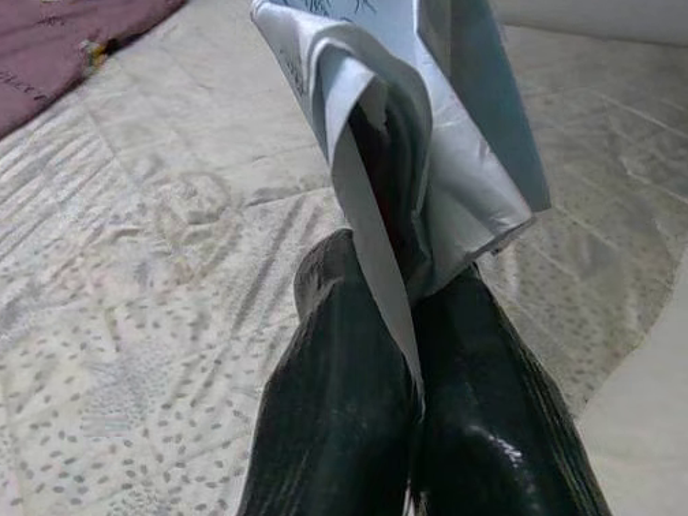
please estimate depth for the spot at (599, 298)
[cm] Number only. 61.7
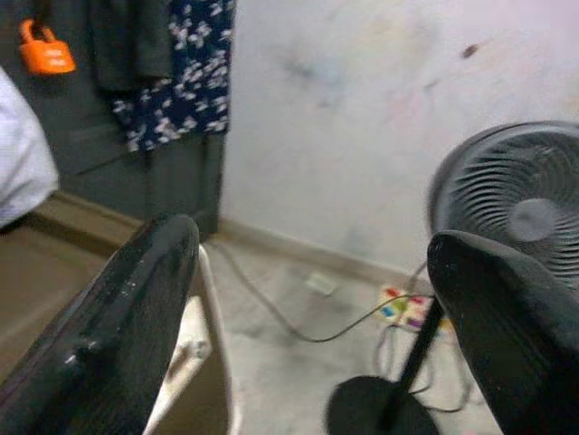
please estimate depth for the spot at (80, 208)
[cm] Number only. 29.2
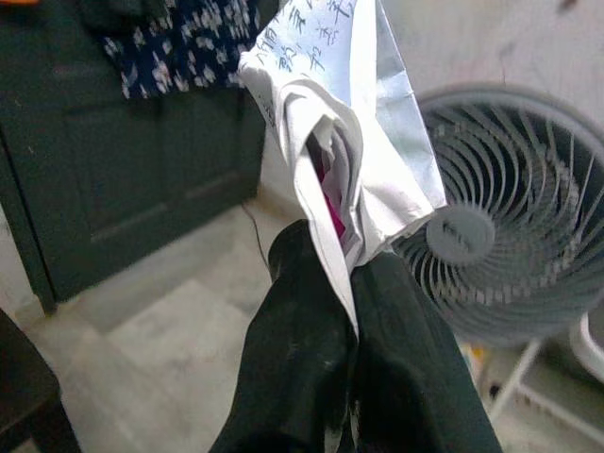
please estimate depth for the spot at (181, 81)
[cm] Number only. 90.2
